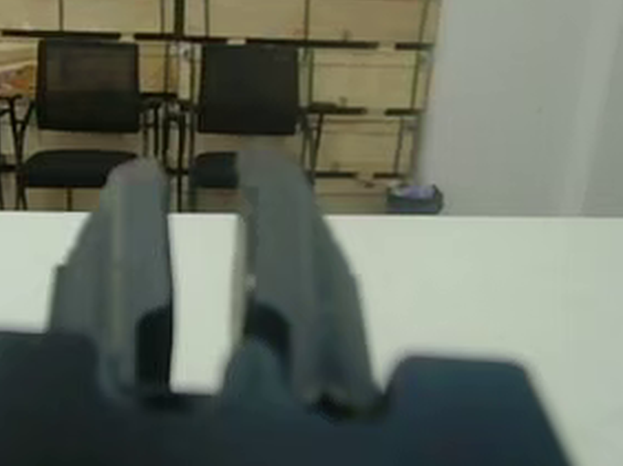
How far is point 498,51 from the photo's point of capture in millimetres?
2625

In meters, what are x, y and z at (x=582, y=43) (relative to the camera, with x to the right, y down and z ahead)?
(0.968, -0.693, 2.555)

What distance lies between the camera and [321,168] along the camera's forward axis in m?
2.966

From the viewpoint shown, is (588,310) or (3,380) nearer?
(3,380)

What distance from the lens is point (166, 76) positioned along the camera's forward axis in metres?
2.807

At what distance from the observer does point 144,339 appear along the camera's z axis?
2.84 inches

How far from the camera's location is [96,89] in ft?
8.139

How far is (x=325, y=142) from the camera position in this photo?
9.596ft

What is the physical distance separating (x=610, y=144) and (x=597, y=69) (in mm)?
272

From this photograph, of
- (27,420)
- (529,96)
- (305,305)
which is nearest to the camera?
(27,420)

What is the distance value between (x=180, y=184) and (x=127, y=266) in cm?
260.7

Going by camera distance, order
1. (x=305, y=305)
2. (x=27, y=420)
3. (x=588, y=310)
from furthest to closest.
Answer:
(x=588, y=310), (x=305, y=305), (x=27, y=420)

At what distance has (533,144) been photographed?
8.888 ft

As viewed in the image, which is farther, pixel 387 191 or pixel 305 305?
pixel 387 191

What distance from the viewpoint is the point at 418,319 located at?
1.568ft

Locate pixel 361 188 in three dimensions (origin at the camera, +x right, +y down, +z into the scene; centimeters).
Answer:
(21.7, -20.0, 300.7)

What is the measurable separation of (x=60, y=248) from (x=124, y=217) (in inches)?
19.98

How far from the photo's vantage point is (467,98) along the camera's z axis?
2707 millimetres

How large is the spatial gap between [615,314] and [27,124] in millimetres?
2481

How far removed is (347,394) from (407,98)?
2.903m

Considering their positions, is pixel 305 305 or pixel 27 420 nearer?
pixel 27 420

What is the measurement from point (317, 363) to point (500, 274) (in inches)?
21.02

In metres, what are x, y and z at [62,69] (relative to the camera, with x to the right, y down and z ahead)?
(-0.972, -0.647, 2.442)
